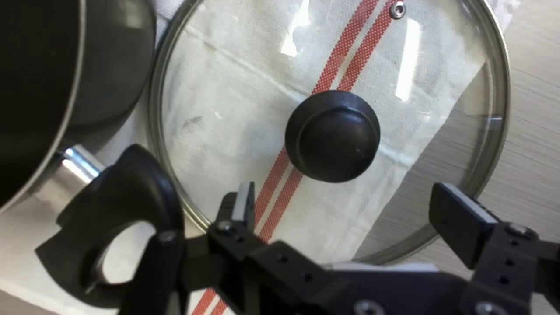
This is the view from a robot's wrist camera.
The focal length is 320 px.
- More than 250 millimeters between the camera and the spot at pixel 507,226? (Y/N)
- N
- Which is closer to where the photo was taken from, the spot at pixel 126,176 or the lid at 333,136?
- Going with the spot at pixel 126,176.
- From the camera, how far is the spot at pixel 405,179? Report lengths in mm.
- About 262 millimeters from the camera.
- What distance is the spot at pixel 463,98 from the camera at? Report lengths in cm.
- The depth is 24.2 centimeters.
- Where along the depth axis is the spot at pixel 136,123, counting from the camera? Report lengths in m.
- The camera is 0.245 meters from the spot at pixel 136,123.
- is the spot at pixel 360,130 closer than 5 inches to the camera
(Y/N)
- N
